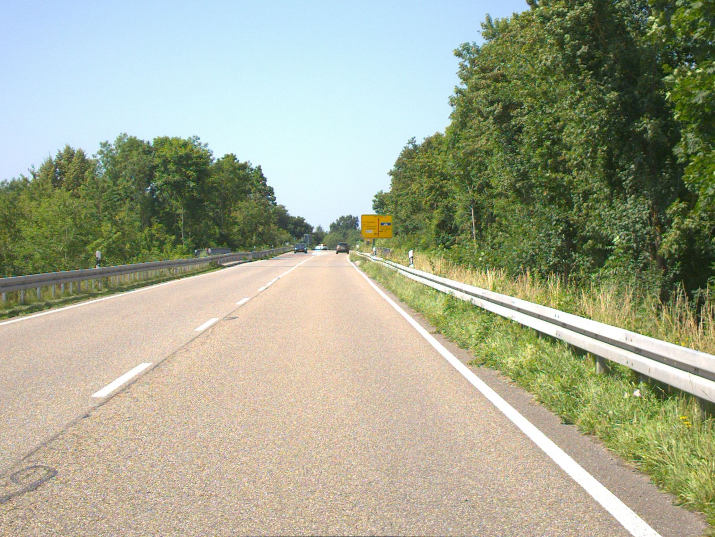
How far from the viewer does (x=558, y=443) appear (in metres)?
11.7

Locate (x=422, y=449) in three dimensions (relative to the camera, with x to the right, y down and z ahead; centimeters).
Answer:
(49, 133, 1138)

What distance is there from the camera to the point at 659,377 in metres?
11.9

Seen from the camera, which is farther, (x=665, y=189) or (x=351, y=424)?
(x=665, y=189)

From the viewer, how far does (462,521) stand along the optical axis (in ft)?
27.8

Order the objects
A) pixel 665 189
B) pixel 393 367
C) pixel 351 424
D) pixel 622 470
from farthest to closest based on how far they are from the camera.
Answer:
pixel 665 189 > pixel 393 367 > pixel 351 424 > pixel 622 470

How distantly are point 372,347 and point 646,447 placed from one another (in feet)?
38.4

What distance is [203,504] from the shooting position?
29.2 ft

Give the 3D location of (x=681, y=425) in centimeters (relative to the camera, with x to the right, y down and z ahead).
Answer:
(221, 106, 1046)

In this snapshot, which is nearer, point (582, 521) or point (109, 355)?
point (582, 521)

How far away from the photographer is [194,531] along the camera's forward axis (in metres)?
8.14

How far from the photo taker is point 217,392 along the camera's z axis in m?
15.5

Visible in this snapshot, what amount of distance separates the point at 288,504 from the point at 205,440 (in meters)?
2.90

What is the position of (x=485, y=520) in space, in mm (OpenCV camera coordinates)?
(716, 1392, 8535)

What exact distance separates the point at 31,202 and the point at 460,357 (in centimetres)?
6228

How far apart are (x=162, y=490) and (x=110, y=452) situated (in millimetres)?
1696

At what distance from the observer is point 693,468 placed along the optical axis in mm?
9421

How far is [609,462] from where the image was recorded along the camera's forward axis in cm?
1079

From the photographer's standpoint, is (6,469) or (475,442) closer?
(6,469)

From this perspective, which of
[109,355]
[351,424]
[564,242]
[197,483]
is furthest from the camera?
[564,242]

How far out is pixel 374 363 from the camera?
19.2m

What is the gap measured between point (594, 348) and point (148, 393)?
175 inches

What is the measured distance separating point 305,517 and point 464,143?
67.8 m
